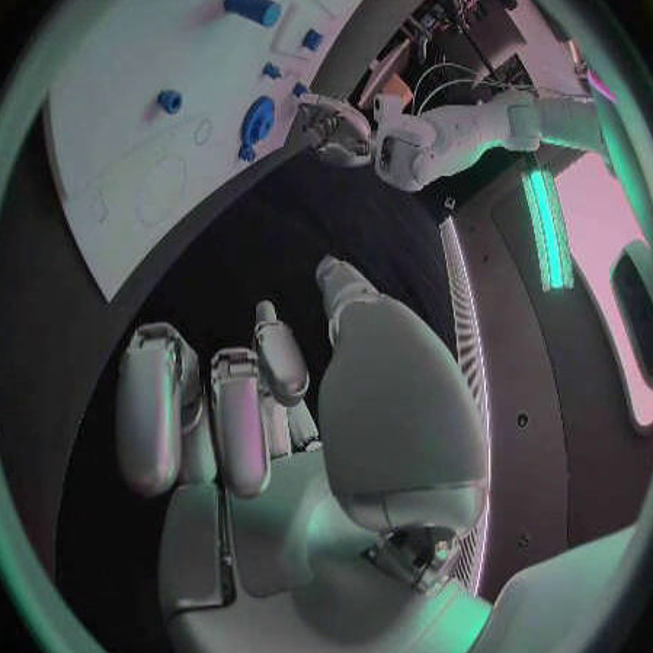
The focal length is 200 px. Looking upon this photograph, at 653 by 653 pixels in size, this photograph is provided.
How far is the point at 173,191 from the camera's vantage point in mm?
152

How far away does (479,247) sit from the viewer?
1808 mm

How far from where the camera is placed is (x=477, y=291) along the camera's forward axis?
1624 millimetres

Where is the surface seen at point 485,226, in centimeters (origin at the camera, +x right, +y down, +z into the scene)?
(191.8, -99.5, 182.4)

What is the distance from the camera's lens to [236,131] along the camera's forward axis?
0.622ft

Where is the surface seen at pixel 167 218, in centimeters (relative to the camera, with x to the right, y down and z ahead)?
(-17.9, -10.0, 16.8)

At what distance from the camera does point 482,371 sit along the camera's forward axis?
1.271 m

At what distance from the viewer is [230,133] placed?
182mm

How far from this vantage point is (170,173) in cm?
13.3

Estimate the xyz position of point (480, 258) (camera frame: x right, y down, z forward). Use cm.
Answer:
(169.6, -62.0, 173.9)

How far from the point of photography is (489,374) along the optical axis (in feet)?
4.000

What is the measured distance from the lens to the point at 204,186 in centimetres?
20.4

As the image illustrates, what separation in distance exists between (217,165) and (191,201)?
5.1 centimetres
